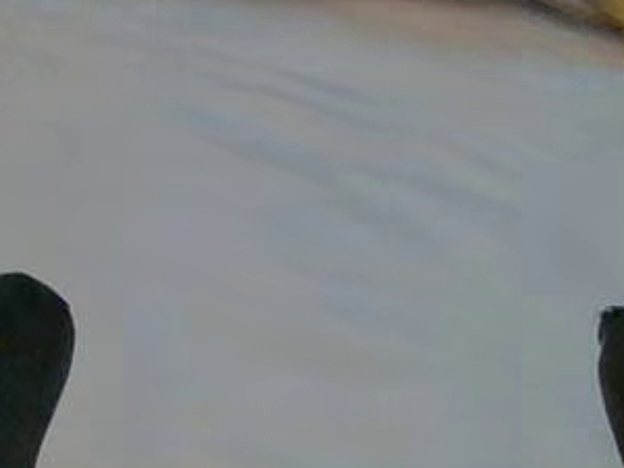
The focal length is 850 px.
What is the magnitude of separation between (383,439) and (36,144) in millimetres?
241

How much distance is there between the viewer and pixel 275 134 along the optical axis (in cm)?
41.4

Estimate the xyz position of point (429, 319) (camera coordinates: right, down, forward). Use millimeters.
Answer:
(43, 32, 318)

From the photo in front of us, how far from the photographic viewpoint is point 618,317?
10.4 cm

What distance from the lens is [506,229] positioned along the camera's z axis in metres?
0.354

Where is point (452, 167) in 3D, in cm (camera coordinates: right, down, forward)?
(6.3, -3.0, 38.8)

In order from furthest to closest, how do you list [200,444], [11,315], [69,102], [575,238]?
[69,102] > [575,238] > [200,444] > [11,315]

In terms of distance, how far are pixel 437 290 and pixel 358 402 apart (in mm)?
62

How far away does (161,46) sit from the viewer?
489 mm

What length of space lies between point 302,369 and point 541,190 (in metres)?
0.140

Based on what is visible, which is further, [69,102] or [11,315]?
[69,102]

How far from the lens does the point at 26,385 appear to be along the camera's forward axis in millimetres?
86

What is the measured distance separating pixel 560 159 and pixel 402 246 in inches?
3.61

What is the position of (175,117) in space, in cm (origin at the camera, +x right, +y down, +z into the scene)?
(-6.9, -5.9, 43.1)

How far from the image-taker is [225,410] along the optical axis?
11.36 inches

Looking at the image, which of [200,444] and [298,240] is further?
[298,240]

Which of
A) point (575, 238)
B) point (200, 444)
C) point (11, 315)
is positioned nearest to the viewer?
point (11, 315)

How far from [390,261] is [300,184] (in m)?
0.064

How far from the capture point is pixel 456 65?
1.484 feet

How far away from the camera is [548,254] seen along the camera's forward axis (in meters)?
0.342

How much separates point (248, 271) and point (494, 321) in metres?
0.097

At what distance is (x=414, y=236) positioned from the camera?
13.92 inches

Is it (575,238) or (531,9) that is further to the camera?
(531,9)
